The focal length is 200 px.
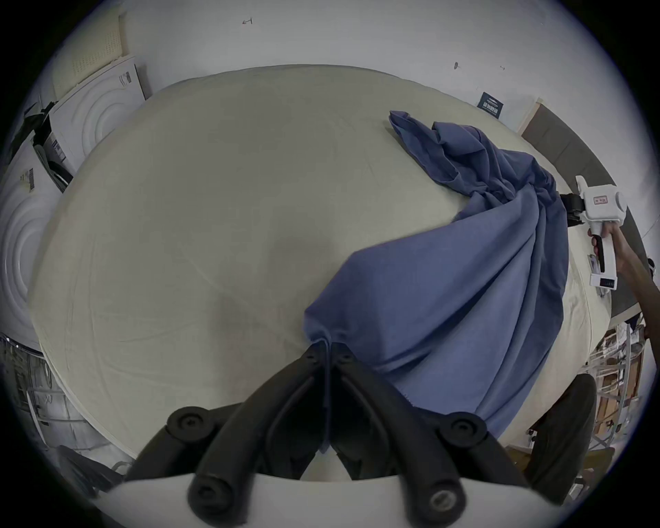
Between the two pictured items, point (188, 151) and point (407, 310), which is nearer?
point (407, 310)

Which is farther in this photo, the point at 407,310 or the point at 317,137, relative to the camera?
the point at 317,137

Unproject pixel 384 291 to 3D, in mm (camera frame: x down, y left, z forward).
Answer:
(20, -41, 142)

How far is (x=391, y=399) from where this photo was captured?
0.197ft

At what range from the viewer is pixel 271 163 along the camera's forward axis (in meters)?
0.197

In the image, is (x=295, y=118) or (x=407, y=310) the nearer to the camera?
(x=407, y=310)

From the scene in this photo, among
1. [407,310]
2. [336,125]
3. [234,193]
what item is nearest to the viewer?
[407,310]

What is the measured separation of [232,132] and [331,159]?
160mm

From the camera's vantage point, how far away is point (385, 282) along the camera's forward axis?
0.469 feet

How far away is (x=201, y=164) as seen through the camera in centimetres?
19.0

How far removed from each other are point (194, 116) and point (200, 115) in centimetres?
1.7

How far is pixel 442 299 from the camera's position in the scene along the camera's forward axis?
147 mm

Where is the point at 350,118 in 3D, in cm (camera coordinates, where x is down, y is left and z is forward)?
(-23.5, -3.3, 25.5)

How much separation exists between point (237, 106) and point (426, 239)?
0.398 meters

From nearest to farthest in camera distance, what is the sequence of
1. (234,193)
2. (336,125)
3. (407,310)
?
(407,310), (234,193), (336,125)

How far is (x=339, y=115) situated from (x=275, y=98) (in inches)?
6.02

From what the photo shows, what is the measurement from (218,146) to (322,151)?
0.469 ft

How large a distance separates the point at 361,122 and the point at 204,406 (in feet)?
1.323

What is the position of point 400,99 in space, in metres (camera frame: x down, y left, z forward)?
(-0.396, -0.167, 0.336)

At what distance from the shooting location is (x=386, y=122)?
26.6 cm

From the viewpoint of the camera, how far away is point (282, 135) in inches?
8.61

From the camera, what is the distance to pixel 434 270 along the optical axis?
151 millimetres

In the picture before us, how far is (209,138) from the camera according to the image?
0.213 m
